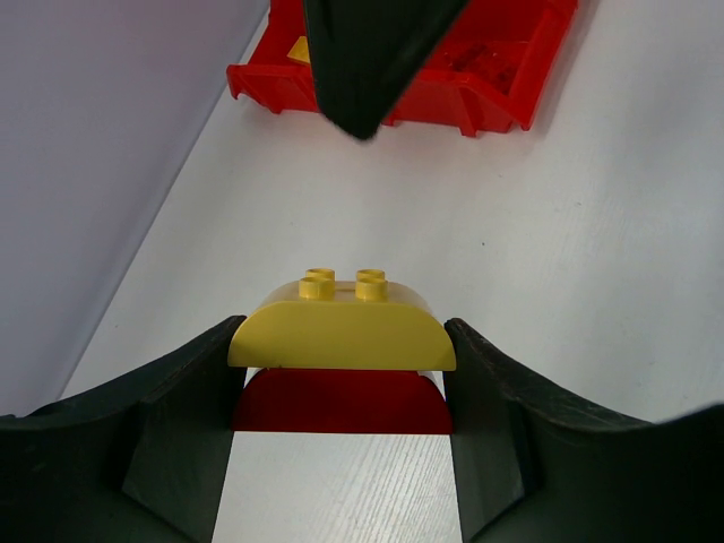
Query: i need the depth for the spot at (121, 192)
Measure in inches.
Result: It's roughly 22.0 inches from the lens.
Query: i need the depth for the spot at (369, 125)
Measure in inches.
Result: It's roughly 3.5 inches from the lens.
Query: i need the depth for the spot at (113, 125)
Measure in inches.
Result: It's roughly 20.8 inches from the lens.
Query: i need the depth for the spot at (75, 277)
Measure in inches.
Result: It's roughly 21.3 inches from the lens.
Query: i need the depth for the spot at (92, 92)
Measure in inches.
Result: It's roughly 19.7 inches from the lens.
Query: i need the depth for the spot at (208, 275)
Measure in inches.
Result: It's roughly 19.4 inches from the lens.
